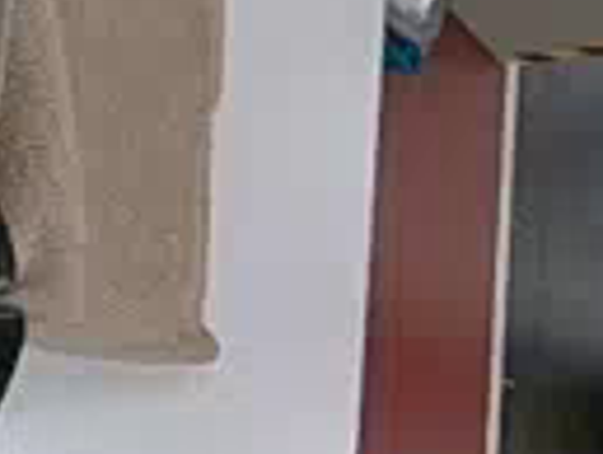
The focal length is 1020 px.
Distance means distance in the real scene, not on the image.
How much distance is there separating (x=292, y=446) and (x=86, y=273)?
0.682 ft

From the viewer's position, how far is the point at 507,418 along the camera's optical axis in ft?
10.45

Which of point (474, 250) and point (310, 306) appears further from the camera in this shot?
point (474, 250)

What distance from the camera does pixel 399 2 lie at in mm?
2320

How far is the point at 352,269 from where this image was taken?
24.76 inches

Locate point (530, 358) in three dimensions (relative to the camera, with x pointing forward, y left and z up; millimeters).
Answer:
(3386, -780, -447)

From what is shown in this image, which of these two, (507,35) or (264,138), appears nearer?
(264,138)

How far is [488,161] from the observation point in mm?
3093

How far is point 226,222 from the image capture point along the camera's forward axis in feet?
1.70

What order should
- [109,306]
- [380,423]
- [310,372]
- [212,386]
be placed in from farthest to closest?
[380,423] > [310,372] > [212,386] > [109,306]

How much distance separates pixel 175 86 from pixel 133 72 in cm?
2.6

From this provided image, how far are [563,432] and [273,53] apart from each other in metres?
3.40

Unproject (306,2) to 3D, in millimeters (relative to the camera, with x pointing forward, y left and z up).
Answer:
(595, -4, 128)

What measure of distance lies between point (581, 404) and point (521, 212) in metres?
1.04

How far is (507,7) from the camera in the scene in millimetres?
2782

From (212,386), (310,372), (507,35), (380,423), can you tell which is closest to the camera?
(212,386)

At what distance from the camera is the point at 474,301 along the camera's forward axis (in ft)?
9.72

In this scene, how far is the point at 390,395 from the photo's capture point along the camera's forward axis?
8.076ft

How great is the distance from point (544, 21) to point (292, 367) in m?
2.45

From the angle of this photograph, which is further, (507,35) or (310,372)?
(507,35)

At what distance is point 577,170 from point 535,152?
504 millimetres

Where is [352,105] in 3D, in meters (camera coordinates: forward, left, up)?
(0.638, -0.033, 0.075)

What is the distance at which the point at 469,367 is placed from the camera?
9.512ft
